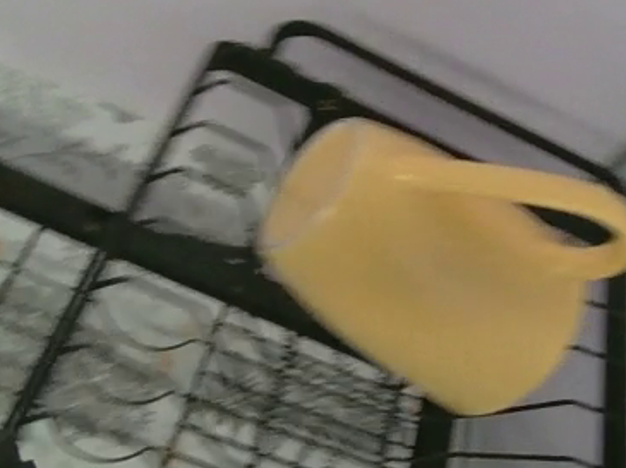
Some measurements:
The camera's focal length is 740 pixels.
Prompt: If a detector's box for the glossy yellow ceramic mug near <405, 249> landed squarely on the handle near <505, 182>, is the box displaced to the left or right of where it belongs?
Response: right

Prompt: A vertical partition drawn in the image halfway between the glossy yellow ceramic mug near <405, 249> and the handle near <505, 182> splits the picture in two. Which part holds the handle near <505, 182>: right or left?
Response: right

